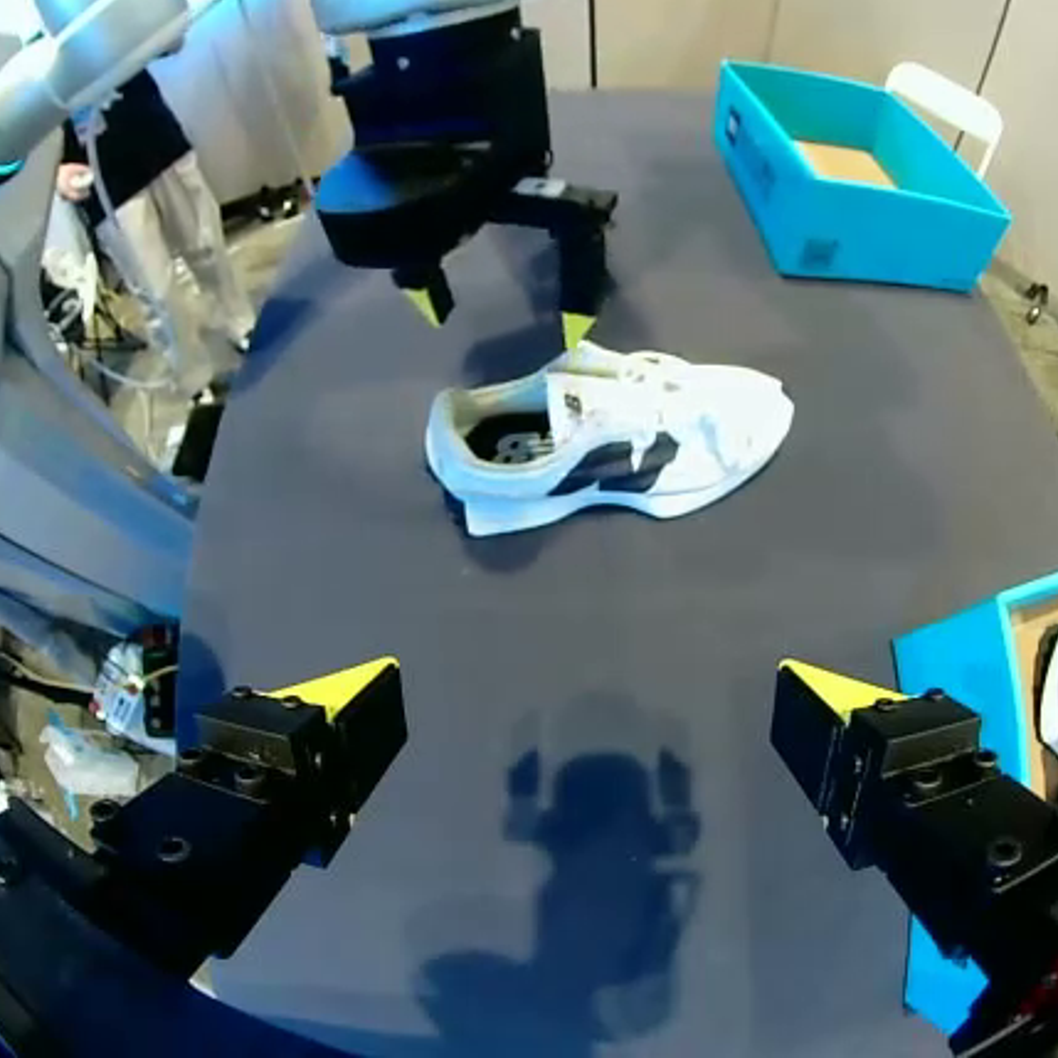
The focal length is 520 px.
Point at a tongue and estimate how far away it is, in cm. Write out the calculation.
Position in the image: (580, 398)
Opposite edges: (548, 408), (615, 408)
Span in pixels = 615 - 548 = 67 px
True span ~ 4.6 cm
Distance = focal length * true span / span in pixels = 520 * 4.6 / 67 = 35.7 cm
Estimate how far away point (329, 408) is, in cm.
47.5
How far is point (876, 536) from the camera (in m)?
0.403
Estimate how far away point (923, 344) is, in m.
0.498
